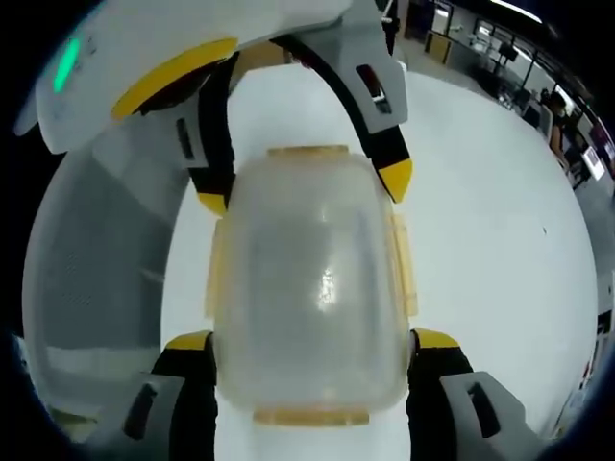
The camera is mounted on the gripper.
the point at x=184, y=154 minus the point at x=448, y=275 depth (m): -0.086
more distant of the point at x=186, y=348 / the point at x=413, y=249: point at x=413, y=249
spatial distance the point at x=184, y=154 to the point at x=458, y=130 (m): 0.420
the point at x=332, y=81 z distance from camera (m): 0.065
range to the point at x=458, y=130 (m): 0.267
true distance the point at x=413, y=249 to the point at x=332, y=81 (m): 0.170
